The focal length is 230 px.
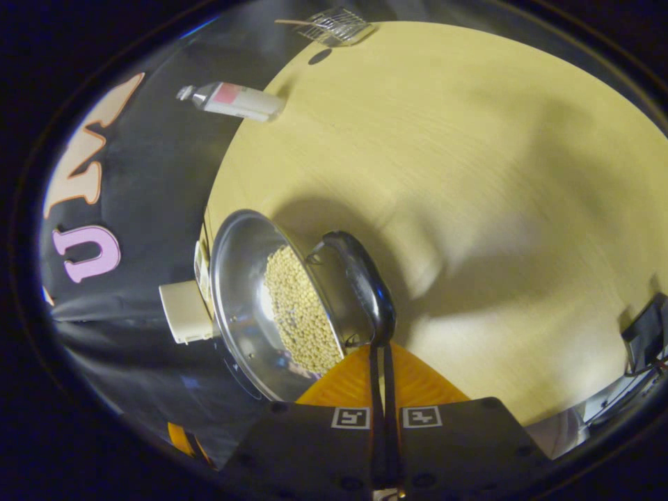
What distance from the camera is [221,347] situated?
0.464 m

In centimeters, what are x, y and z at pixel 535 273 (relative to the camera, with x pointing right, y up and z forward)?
(13.1, -1.6, 10.1)

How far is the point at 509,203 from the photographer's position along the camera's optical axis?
11.3 cm

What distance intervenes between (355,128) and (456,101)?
0.107 metres

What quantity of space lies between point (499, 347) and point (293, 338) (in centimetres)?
24.4

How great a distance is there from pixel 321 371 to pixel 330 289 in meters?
0.177

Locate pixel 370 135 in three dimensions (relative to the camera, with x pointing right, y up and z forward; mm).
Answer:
(30, 128, 189)

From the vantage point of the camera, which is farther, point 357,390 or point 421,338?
point 421,338

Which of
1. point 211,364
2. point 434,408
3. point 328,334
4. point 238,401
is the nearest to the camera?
point 434,408

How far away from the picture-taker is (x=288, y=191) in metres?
0.280

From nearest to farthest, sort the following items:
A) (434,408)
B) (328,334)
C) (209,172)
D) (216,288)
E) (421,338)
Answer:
(434,408), (421,338), (328,334), (216,288), (209,172)

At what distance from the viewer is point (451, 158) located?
139 mm

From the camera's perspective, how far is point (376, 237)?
0.191 meters

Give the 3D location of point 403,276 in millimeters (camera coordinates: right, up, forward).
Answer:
(56, -24, 174)

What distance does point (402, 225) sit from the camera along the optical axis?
173 mm

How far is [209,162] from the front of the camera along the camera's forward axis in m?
0.477

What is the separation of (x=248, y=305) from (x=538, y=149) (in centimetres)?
38.8

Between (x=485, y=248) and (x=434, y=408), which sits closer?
(x=434, y=408)

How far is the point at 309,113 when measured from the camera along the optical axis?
25.6cm

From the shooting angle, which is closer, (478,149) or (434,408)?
(434,408)

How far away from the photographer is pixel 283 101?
0.300 metres

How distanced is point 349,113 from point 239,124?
1.292ft

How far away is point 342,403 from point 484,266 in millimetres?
132
